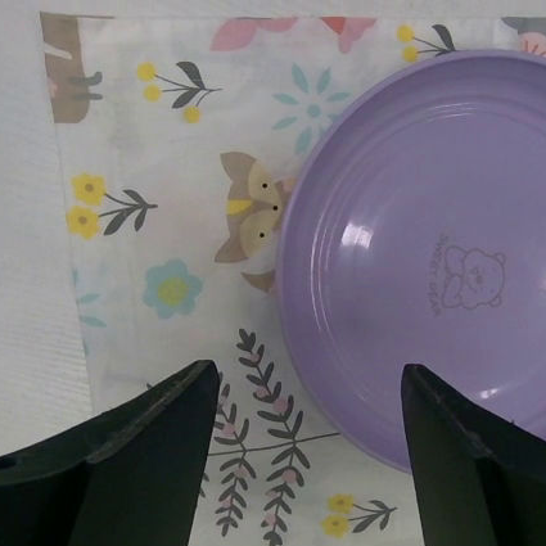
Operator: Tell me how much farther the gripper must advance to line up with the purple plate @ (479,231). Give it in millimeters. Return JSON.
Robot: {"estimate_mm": 108}
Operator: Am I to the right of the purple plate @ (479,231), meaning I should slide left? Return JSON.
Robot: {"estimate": false}
